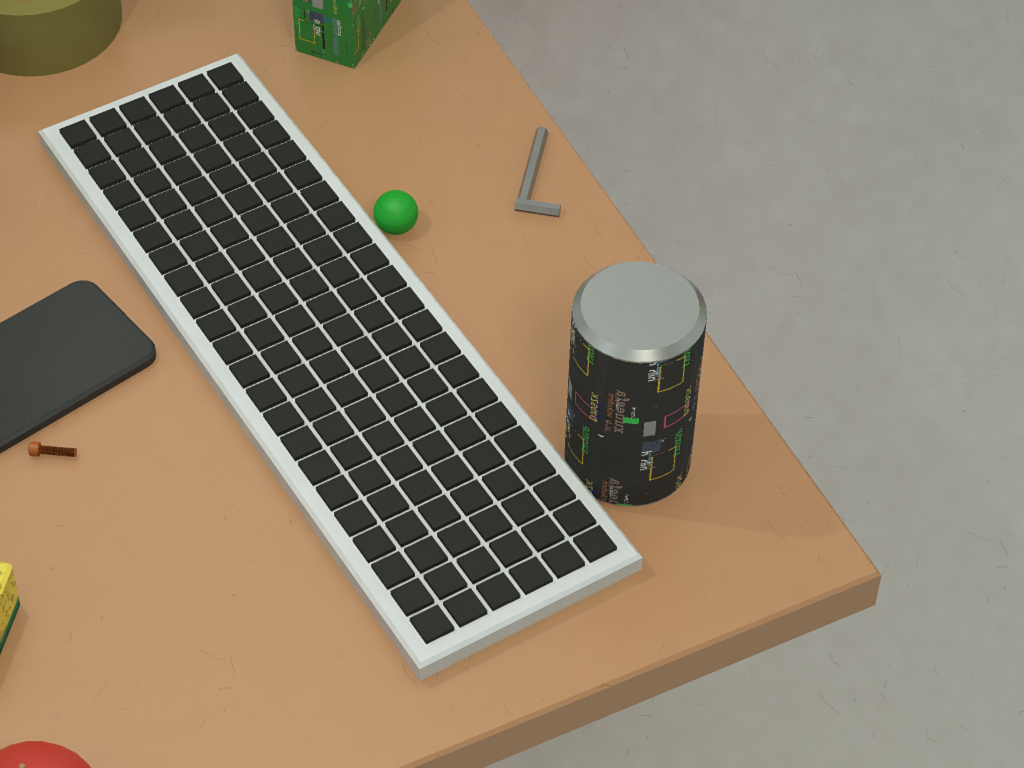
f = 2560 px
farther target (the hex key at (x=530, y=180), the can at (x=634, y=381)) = hex key
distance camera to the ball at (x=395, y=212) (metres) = 1.43
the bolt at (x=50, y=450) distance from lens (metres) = 1.33
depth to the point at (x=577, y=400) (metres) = 1.28
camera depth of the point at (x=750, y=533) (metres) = 1.31
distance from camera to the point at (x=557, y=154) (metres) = 1.49
